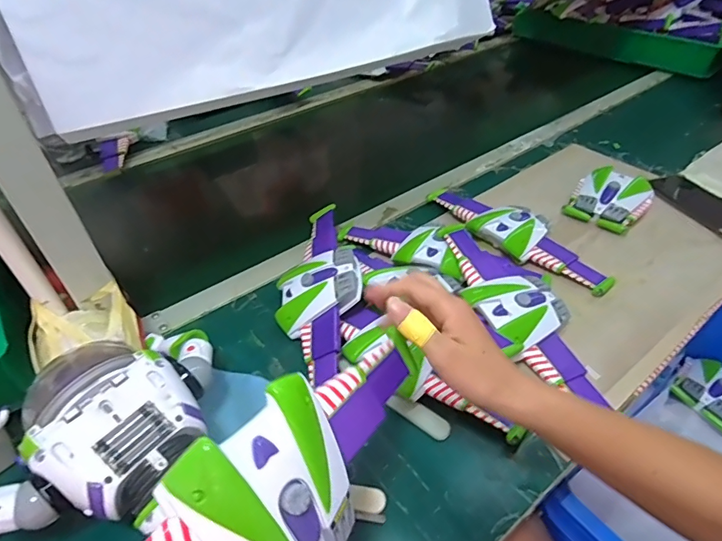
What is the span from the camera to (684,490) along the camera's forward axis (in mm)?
302

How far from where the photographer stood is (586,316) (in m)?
0.556

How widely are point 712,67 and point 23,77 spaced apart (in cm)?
133.6

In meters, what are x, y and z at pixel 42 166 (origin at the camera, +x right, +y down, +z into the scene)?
(-0.269, -0.088, 0.391)

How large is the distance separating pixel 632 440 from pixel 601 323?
0.259 metres

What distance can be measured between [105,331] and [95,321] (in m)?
0.025

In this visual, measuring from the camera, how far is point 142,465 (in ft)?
1.177

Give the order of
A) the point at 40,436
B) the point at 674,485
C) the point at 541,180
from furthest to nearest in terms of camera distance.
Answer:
1. the point at 541,180
2. the point at 40,436
3. the point at 674,485

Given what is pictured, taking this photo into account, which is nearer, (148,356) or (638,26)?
(148,356)

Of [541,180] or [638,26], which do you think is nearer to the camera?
[541,180]

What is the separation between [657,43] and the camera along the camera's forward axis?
1161mm

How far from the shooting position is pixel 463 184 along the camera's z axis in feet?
2.611

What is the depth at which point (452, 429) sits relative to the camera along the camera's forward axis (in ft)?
1.504

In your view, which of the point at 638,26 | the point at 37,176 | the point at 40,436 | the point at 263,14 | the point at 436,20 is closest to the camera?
the point at 40,436

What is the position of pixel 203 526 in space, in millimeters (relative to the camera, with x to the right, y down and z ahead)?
(-79, 129, 233)

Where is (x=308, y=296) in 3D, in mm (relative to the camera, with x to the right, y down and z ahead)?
(-60, 30, 533)

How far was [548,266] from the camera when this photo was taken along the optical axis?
0.611m

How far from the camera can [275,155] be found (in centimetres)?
154.9

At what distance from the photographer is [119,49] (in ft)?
1.276

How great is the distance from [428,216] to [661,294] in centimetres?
32.8

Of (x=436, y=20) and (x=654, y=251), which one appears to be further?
(x=654, y=251)

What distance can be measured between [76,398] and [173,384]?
0.236ft

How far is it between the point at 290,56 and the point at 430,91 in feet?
3.056
